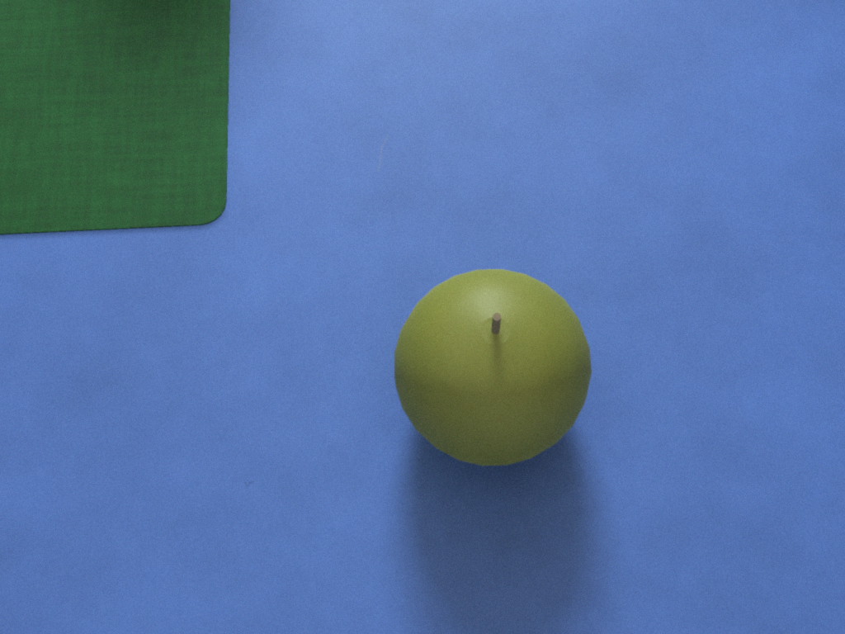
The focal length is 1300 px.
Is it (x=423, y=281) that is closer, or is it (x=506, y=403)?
(x=506, y=403)

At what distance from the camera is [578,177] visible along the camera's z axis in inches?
18.91

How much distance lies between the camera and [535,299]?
0.401m

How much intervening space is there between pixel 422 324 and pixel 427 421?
0.030m

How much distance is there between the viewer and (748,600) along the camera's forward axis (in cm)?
41.6

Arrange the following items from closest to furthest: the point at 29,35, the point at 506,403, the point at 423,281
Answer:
the point at 506,403
the point at 423,281
the point at 29,35

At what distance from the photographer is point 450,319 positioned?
0.396 metres

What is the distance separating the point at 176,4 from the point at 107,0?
2.7cm

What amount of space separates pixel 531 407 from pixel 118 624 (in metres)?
0.150

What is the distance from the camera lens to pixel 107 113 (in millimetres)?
494

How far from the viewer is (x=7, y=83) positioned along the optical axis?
1.640ft

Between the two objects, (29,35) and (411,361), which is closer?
(411,361)

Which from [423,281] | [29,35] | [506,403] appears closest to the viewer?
[506,403]

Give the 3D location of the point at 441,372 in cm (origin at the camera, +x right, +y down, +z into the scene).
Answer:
(0.6, 1.7, 39.2)

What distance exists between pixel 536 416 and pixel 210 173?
6.55 inches

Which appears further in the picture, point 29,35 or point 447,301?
point 29,35

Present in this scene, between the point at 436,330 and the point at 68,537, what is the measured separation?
0.142 metres

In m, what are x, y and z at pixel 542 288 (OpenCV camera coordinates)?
(0.038, -0.009, 0.408)

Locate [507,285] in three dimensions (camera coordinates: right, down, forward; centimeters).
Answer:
(2.6, -1.0, 40.3)

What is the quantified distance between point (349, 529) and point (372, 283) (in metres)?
0.090

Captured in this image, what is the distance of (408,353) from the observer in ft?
1.323

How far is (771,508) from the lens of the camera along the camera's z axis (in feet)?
1.404

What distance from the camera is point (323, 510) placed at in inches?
16.92
